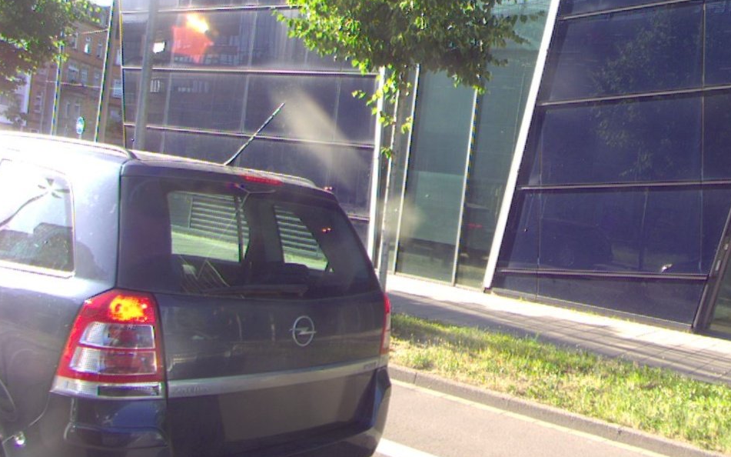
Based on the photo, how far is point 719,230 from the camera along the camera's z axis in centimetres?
1041

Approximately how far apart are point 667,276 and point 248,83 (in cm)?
1015

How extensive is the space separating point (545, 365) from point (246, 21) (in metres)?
12.0

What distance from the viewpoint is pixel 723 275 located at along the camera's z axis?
1076cm

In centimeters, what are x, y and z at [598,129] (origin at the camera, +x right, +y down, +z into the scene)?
(372, -152, 1174)

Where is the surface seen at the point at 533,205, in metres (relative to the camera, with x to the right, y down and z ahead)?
(2.81, -0.37, 12.42)

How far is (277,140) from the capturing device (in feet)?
54.3

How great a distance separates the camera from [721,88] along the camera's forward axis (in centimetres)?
1047

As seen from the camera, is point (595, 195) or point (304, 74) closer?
point (595, 195)

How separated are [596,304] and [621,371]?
402 cm

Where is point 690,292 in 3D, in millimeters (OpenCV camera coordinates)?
(4831, 932, 10716)

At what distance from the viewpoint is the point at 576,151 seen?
11.9m

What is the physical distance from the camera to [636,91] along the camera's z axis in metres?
11.3

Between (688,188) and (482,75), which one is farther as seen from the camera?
(688,188)

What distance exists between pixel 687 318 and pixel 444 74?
5.58 metres

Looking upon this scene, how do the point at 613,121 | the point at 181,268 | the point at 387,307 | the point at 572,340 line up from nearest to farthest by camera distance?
the point at 181,268
the point at 387,307
the point at 572,340
the point at 613,121

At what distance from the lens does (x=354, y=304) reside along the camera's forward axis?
352cm

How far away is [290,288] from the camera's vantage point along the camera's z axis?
3.11 metres

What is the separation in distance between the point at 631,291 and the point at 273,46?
9.33 meters

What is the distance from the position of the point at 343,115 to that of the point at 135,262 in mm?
12779

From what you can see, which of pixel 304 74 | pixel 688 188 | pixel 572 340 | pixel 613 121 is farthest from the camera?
pixel 304 74

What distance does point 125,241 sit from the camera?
2.82m

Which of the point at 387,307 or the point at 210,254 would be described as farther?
the point at 387,307
